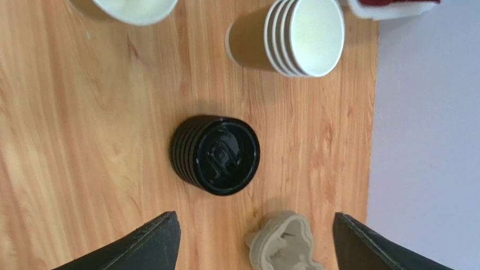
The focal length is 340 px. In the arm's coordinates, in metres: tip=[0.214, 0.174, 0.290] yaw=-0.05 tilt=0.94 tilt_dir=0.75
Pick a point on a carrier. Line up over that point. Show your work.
Carrier: pixel (288, 265)
Spot straight below the gripper: (70, 143)
Gap right in the image ≈ 0.272 m
Gap up in the image ≈ -0.224 m
Image right, in the arm's axes = (cos(yaw), sin(yaw)) = (cos(-0.05), sin(-0.05)) = (0.999, -0.050)
Image up, in the arm's axes = (-sin(yaw), cos(yaw)) = (0.050, 0.999)
Move = gap right · image right + gap up · image up = 0.272 · (0.999, -0.050) + (-0.224) · (0.050, 0.999) = (0.261, -0.237) m
New position = tip + move = (0.214, 0.174) + (0.261, -0.237) = (0.475, -0.063) m
Length of the move = √(0.261² + (-0.237)²) = 0.353 m
Lined up before moving (within 0.02 m)? 0.353 ≥ 0.02, so no
